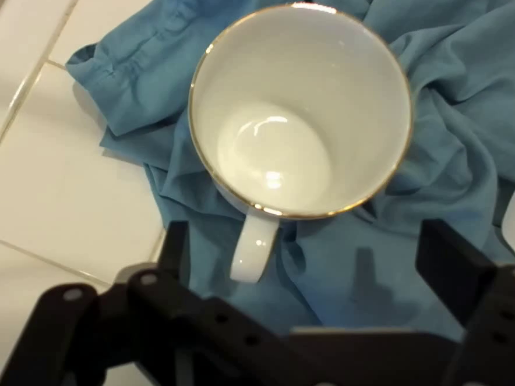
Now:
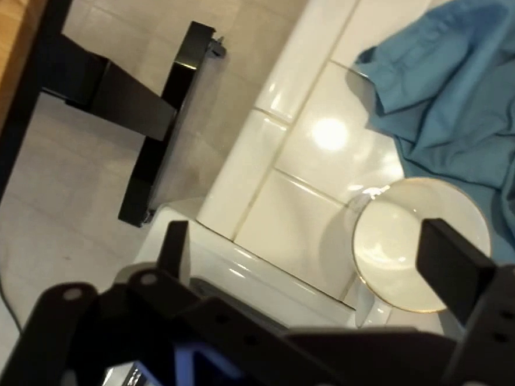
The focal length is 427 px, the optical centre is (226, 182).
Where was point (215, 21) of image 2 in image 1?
hidden
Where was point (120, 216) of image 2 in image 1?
out of view
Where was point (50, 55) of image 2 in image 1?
out of view
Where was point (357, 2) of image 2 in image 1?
out of view
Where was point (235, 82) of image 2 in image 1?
hidden
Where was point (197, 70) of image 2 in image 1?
hidden
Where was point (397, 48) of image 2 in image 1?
[122, 38]
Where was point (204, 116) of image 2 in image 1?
hidden
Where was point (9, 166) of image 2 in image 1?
out of view
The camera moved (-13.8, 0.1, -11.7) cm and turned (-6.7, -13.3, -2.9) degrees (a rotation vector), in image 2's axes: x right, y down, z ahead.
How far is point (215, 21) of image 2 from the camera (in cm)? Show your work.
In image 1: hidden, so can't triangulate
Depth ~ 135.3 cm
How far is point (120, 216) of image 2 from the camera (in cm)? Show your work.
In image 1: out of view, so can't triangulate
Depth ~ 125.3 cm
